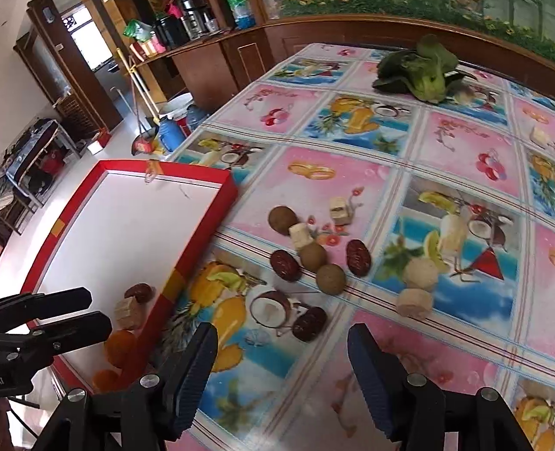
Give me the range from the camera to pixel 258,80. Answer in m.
0.447 m, roughly.

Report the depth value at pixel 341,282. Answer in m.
0.182 m from the camera.

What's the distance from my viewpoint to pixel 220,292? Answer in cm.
It's about 21.6 cm away.

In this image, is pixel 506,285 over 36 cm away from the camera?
No

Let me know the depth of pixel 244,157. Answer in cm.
Around 32.1 cm.

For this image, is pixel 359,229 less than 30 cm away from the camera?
Yes

